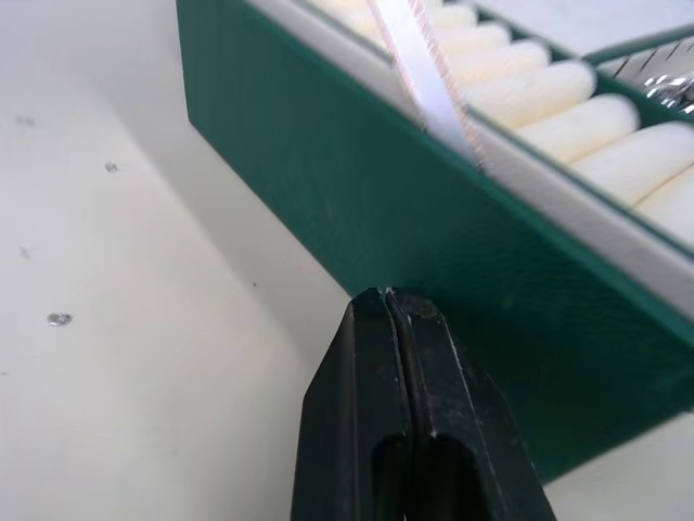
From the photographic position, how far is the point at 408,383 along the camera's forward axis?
6.2 centimetres

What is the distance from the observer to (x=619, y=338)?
0.064 meters

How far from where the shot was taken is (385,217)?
92mm

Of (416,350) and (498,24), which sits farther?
(498,24)

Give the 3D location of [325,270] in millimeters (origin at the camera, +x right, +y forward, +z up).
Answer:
(-7, 132, -3)

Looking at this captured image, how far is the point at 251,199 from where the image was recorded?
15.2 centimetres

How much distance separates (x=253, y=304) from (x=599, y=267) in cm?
9.1

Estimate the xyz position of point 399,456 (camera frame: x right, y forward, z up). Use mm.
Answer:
(7, 56, -26)

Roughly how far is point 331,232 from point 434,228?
41mm

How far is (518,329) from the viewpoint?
7.6cm

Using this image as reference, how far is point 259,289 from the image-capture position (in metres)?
0.129

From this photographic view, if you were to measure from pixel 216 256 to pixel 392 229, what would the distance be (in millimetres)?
66

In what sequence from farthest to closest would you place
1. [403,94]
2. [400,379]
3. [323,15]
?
[323,15] → [403,94] → [400,379]

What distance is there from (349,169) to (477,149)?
31 millimetres

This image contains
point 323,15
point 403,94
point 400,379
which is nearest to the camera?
point 400,379

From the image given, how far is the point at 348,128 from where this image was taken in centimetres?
9.1

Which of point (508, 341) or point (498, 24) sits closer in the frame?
point (508, 341)

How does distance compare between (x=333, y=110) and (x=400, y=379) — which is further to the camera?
(x=333, y=110)

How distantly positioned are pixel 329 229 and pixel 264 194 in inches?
1.36

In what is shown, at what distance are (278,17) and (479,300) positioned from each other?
91 mm

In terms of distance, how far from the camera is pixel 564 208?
7.2 centimetres

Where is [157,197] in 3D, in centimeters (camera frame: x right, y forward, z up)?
(-6.5, 14.6, 2.1)

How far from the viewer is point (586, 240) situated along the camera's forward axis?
0.075 metres
